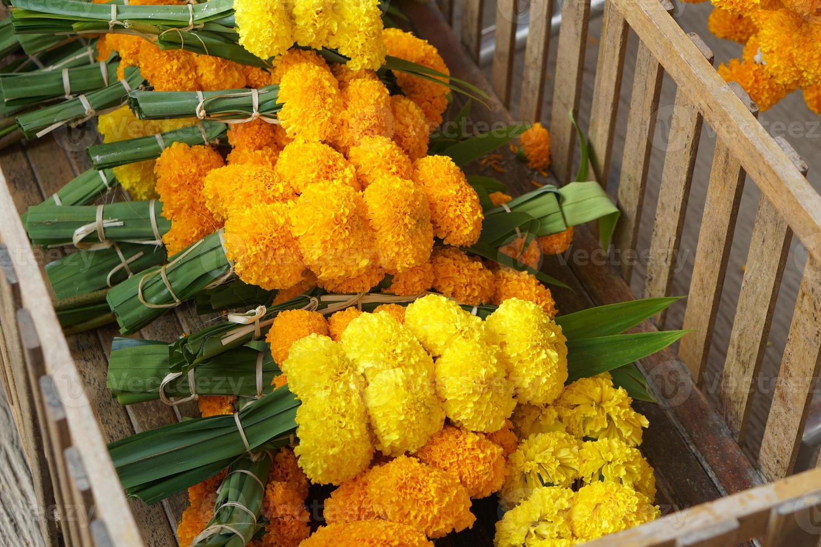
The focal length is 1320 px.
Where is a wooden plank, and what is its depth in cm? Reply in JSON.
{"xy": [760, 302], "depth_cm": 105.5}
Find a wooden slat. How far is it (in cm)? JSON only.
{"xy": [712, 249], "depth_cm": 109.6}
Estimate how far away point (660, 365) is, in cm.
117.5
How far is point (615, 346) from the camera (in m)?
1.098
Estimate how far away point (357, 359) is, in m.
1.004
